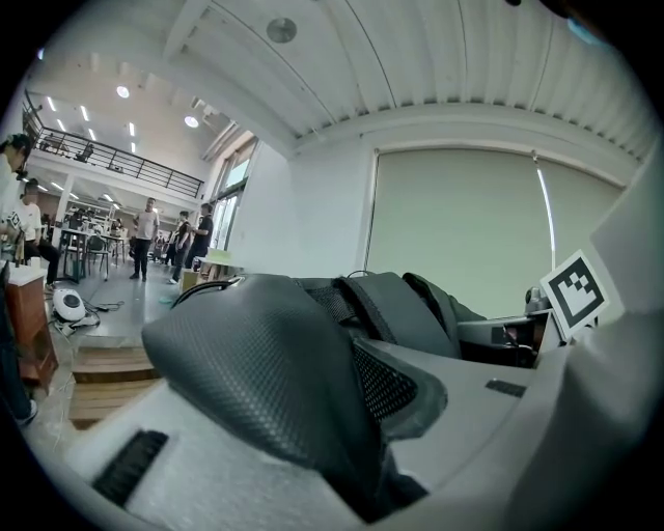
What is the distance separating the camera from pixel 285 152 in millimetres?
1820

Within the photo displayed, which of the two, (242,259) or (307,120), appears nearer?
(307,120)

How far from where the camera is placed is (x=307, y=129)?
1.63m

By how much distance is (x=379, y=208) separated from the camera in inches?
58.34

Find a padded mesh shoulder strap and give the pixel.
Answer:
(271,357)

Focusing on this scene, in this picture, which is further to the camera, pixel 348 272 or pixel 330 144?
pixel 330 144

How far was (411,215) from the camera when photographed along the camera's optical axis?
52.14 inches

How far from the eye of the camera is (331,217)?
1502mm

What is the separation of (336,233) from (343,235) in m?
0.08

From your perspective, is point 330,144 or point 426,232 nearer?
point 426,232

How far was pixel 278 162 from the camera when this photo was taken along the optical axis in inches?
83.88

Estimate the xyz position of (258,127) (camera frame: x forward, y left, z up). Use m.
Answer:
(1.346, 0.836, 1.572)

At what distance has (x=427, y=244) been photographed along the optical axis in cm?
123.4

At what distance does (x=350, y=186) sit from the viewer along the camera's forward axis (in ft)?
4.71

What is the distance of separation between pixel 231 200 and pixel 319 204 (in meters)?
3.25

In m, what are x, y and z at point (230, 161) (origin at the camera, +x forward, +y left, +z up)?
(4.412, 3.615, 3.690)

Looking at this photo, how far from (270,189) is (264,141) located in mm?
688

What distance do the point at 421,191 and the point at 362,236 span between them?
0.73 m
